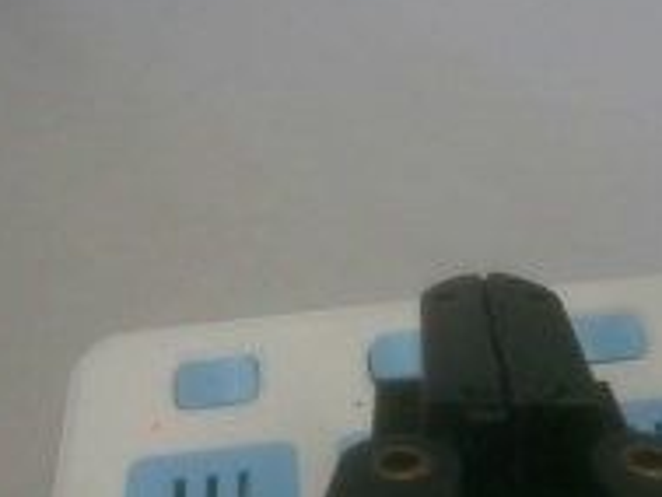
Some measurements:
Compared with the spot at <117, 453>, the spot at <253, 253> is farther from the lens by 6.4 centimeters.
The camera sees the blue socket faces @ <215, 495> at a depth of 14.8 centimeters.
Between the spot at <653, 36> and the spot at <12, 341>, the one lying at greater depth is the spot at <653, 36>.
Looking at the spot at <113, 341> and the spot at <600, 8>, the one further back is the spot at <600, 8>.
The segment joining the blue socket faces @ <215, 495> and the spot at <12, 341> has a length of 9.2 centimeters.
